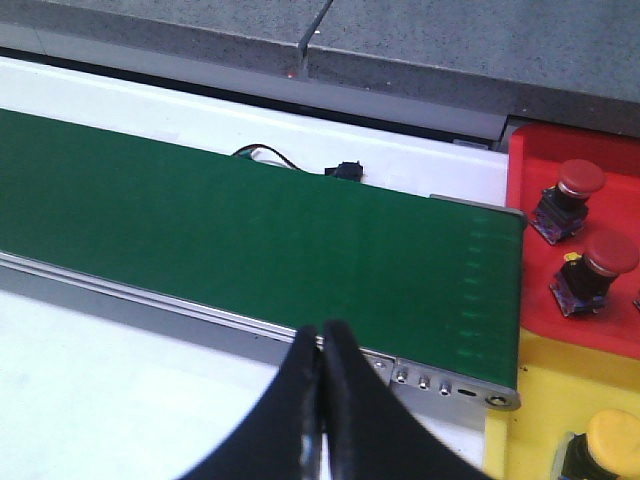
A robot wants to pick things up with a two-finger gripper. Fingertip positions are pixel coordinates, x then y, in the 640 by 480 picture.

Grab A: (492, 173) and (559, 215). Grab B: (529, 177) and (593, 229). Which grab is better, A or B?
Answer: B

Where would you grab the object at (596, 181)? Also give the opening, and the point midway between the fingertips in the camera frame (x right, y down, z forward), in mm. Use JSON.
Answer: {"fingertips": [[536, 182], [603, 211]], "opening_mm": 59, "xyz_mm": [223, -29, 438]}

